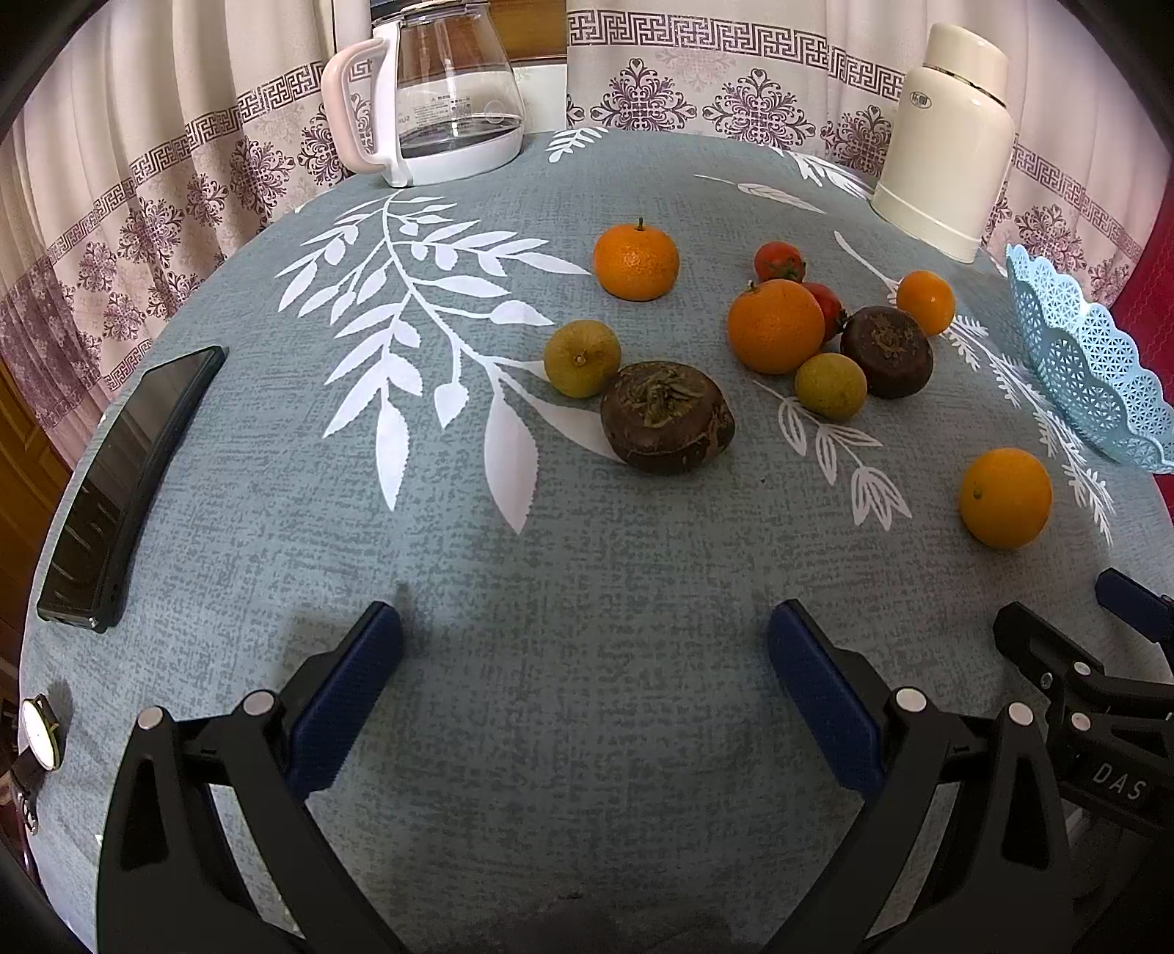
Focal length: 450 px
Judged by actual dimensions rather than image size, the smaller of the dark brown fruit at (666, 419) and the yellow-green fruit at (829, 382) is the yellow-green fruit.
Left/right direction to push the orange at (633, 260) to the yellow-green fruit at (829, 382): right.
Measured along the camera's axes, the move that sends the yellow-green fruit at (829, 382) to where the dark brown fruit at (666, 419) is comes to 6 centimetres to the left, 2 centimetres down and 2 centimetres back.
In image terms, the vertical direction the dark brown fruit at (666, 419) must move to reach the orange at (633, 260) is up.
